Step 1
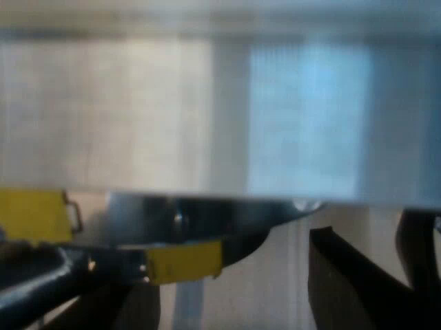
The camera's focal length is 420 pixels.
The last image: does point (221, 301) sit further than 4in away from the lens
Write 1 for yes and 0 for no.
1
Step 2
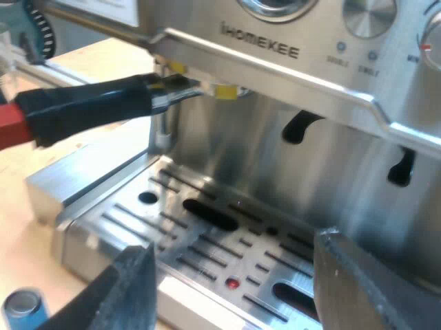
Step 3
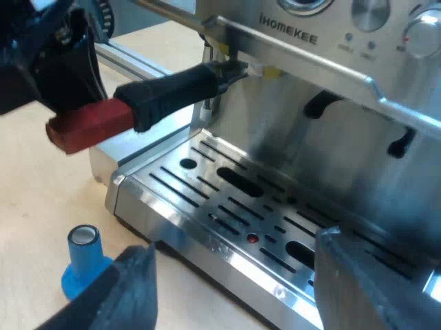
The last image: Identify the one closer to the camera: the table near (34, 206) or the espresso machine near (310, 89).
The espresso machine is closer.
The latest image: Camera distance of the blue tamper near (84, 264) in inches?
Around 13.8in.
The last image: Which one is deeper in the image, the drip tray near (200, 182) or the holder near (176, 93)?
It would be the drip tray.
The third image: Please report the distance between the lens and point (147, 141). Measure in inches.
Close to 18.7in.
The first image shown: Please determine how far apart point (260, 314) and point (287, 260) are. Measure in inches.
Straight line: 1.0in.
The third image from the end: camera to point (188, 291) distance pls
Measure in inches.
Estimated at 7.1in.
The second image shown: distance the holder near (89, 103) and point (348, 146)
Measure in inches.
Looks like 7.4in.
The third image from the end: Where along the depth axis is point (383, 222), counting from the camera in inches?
It's about 6.6in away.
